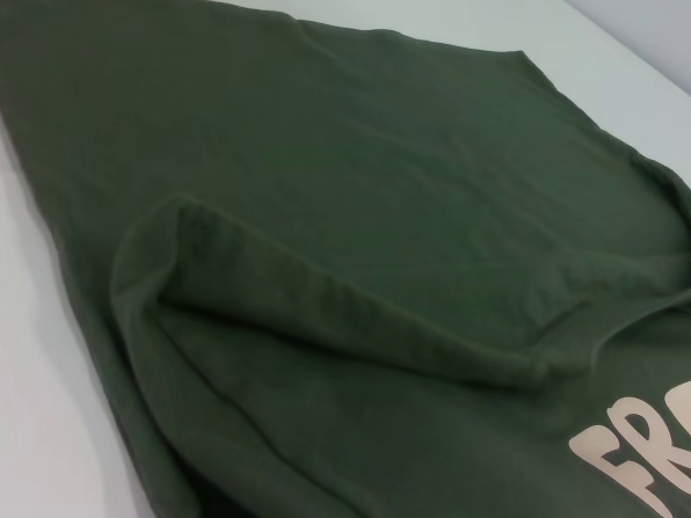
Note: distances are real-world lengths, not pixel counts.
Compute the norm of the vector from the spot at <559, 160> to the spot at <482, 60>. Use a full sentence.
Measured in 3D, the distance from the spot at <559, 160> to the spot at <482, 60> is 16.3 cm.
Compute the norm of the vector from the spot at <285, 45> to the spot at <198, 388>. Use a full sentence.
Measured in 3D, the distance from the spot at <285, 45> to the spot at <198, 388> is 33.5 cm.
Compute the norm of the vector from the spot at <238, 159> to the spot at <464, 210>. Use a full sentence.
Measured in 3D, the distance from the spot at <238, 159> to the spot at <464, 210> is 14.2 cm.
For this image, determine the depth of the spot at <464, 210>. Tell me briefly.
The spot at <464, 210> is at a depth of 42.8 cm.
